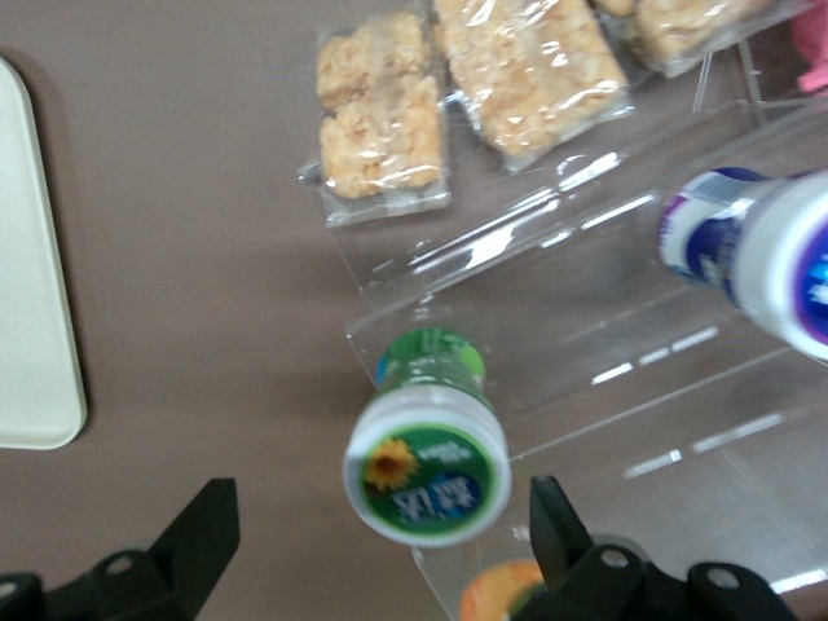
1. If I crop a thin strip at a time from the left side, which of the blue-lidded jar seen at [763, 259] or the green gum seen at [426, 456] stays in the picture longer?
the blue-lidded jar
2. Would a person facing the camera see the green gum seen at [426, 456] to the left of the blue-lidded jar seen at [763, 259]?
no
